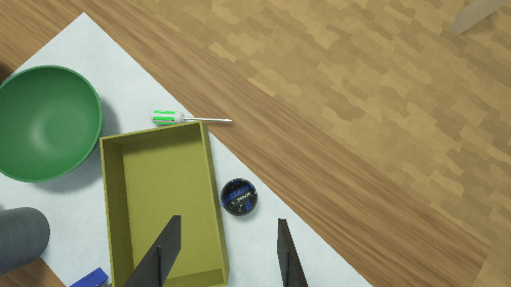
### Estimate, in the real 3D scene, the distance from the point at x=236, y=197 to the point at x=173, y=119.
13.8 cm

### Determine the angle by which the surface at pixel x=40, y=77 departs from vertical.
26 deg

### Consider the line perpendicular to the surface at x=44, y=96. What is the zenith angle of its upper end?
41 deg

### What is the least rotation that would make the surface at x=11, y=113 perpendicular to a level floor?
36 deg

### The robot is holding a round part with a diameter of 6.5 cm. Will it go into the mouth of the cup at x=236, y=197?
no

